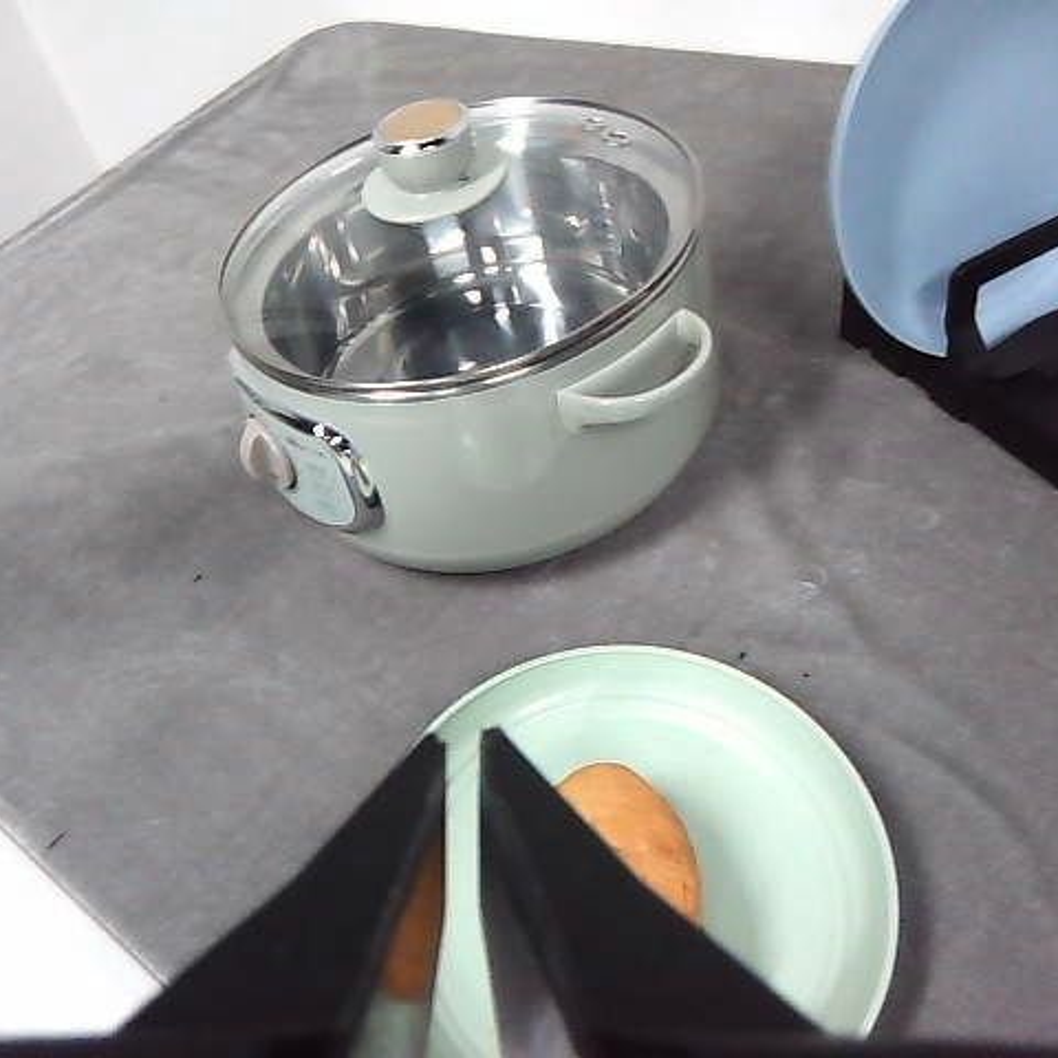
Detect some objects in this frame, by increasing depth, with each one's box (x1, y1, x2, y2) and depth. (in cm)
- orange-brown oval food: [558, 763, 703, 924]; 35.7 cm
- light green plate: [428, 646, 897, 1058]; 38.3 cm
- glass pot lid: [220, 99, 701, 399]; 56.1 cm
- pale green electric pot: [220, 99, 719, 571]; 56.4 cm

